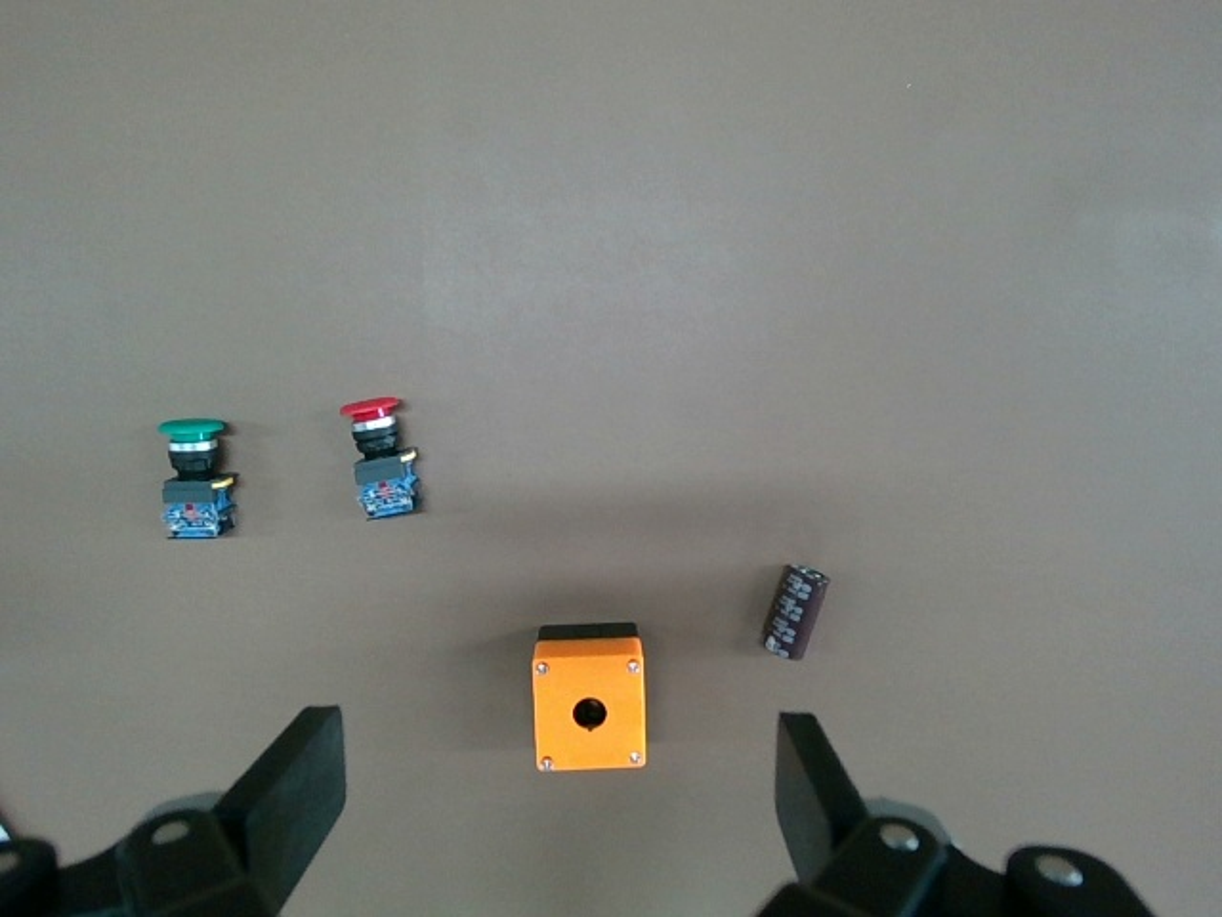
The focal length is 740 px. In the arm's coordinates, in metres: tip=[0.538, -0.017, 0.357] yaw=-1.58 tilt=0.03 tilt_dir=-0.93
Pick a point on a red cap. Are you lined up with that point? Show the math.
Red cap: at (363, 411)
Where the gripper would land: (583, 496)
Gap right in the picture ≈ -0.142 m
Gap up in the picture ≈ 0.064 m
Picture right, in the arm's axes = (cos(yaw), sin(yaw)) = (cos(-1.58), sin(-1.58)) = (-0.009, -1.000)
Picture up, in the arm's axes = (-sin(yaw), cos(yaw)) = (1.000, -0.009)
Move = gap right · picture right + gap up · picture up = -0.142 · (-0.009, -1.000) + 0.064 · (1.000, -0.009) = (0.065, 0.141) m
Target = tip + move = (0.538, -0.017) + (0.065, 0.141) = (0.603, 0.124) m
Distance to move = √(0.065² + 0.141²) = 0.155 m
Lined up (within 0.02 m)? 0.155 ≥ 0.02, so no
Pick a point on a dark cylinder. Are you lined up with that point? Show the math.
Dark cylinder: at (804, 587)
Where the gripper would land: (583, 496)
Gap right in the picture ≈ 0.152 m
Gap up in the picture ≈ -0.064 m
Picture right, in the arm's axes = (cos(yaw), sin(yaw)) = (cos(-1.58), sin(-1.58)) = (-0.009, -1.000)
Picture up, in the arm's axes = (-sin(yaw), cos(yaw)) = (1.000, -0.009)
Move = gap right · picture right + gap up · picture up = 0.152 · (-0.009, -1.000) + (-0.064) · (1.000, -0.009) = (-0.065, -0.151) m
Target = tip + move = (0.538, -0.017) + (-0.065, -0.151) = (0.473, -0.168) m
Distance to move = √((-0.065)² + (-0.151)²) = 0.164 m
Lined up (within 0.02 m)? 0.164 ≥ 0.02, so no
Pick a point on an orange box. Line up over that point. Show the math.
Orange box: at (587, 669)
Where the gripper would land: (583, 496)
Gap right in the picture ≈ 0.001 m
Gap up in the picture ≈ -0.104 m
Picture right, in the arm's axes = (cos(yaw), sin(yaw)) = (cos(-1.58), sin(-1.58)) = (-0.009, -1.000)
Picture up, in the arm's axes = (-sin(yaw), cos(yaw)) = (1.000, -0.009)
Move = gap right · picture right + gap up · picture up = 0.001 · (-0.009, -1.000) + (-0.104) · (1.000, -0.009) = (-0.104, 0.000) m
Target = tip + move = (0.538, -0.017) + (-0.104, 0.000) = (0.434, -0.017) m
Distance to move = √((-0.104)² + 0.000²) = 0.104 m
Lined up before moving (within 0.02 m)? 0.104 ≥ 0.02, so no
